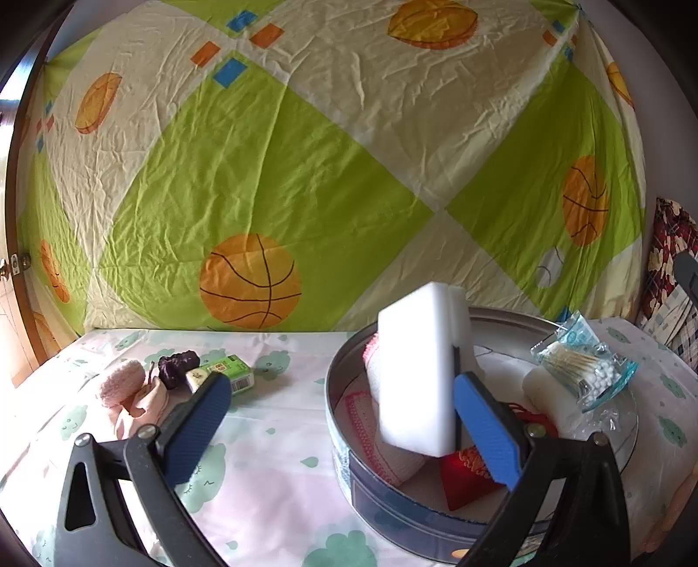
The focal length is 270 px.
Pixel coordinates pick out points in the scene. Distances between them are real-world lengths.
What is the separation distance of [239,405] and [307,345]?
0.137 meters

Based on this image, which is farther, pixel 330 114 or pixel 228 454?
pixel 330 114

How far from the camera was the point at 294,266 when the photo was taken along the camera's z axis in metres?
0.331

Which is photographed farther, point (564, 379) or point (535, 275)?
point (535, 275)

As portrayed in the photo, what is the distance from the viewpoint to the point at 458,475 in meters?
0.131

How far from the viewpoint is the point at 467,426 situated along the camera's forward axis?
9.0 centimetres

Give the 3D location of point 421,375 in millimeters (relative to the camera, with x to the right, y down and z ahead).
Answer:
(38, 37, 120)

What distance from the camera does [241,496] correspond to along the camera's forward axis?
0.145 meters

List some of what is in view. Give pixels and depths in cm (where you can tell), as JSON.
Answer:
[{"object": "white roll", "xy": [545, 393], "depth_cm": 17.6}, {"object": "red pouch", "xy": [467, 476], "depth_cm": 12.8}, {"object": "round metal tin", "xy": [349, 441]}, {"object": "green box", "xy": [230, 372]}, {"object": "pink fluffy sock", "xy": [127, 388], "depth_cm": 20.7}, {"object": "white sponge", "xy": [415, 371], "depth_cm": 12.4}]

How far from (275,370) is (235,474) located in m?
0.153

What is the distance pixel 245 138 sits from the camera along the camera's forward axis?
26.2 centimetres

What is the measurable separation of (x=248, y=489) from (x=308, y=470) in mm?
50

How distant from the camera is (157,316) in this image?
0.373 metres

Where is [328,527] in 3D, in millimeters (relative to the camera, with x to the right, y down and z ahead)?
(-8, 150, 126)

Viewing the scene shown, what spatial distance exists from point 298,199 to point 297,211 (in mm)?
15

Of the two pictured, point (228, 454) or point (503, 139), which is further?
point (503, 139)

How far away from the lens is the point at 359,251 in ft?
1.077

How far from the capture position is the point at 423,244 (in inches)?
13.05
